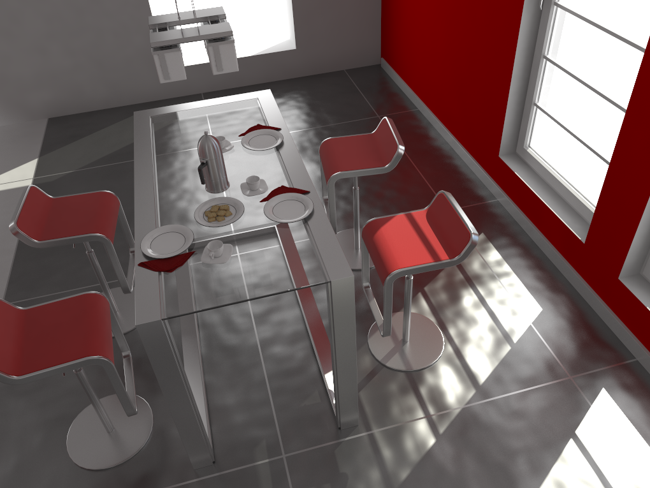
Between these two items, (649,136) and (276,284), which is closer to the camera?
(276,284)

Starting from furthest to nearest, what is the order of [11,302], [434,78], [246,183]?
[434,78]
[11,302]
[246,183]

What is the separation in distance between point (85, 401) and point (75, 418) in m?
0.11

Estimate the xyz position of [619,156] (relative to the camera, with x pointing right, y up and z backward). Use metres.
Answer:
(1.45, 0.43, -2.79)

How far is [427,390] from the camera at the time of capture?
2.88 metres

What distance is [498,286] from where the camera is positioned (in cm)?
341

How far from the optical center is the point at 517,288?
3388mm

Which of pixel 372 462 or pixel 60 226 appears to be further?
pixel 60 226

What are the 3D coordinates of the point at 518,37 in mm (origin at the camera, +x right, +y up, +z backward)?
(1173, 1248, -3426)

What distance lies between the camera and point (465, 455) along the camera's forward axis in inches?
102

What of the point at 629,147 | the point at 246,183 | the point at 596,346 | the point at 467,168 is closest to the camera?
the point at 246,183

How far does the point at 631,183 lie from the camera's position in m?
2.74

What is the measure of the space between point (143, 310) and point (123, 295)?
161 cm

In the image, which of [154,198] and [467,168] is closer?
[154,198]

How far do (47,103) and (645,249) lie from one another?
514cm

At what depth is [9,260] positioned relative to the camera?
3856 millimetres

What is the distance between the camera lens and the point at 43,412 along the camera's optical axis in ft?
9.53

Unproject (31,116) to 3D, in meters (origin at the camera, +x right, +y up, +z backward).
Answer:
(-2.82, 1.22, -5.42)

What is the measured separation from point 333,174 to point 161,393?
1483 mm

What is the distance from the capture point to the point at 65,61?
5198mm

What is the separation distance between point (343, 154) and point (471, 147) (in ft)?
4.95

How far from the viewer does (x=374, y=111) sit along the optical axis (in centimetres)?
521

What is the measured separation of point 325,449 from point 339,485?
188 millimetres
